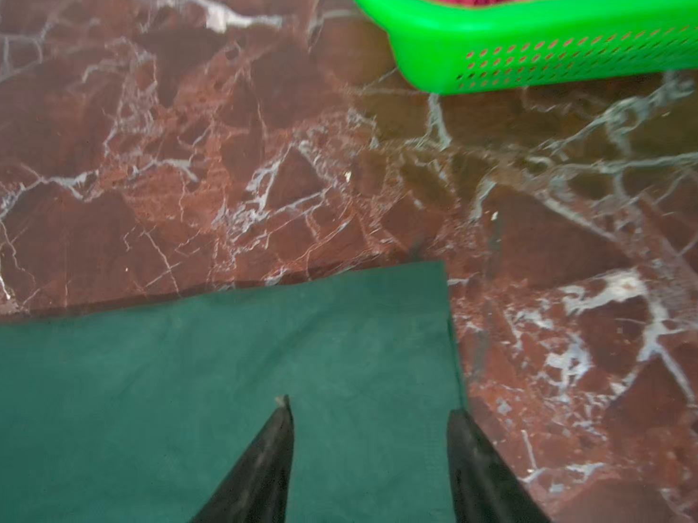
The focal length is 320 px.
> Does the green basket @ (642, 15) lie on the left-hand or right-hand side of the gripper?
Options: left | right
right
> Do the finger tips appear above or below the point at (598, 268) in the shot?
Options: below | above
below
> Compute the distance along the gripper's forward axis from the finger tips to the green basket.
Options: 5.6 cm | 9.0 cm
9.0 cm
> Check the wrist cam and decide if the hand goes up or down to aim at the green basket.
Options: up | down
up
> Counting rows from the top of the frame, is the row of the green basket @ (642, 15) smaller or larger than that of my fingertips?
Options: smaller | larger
smaller
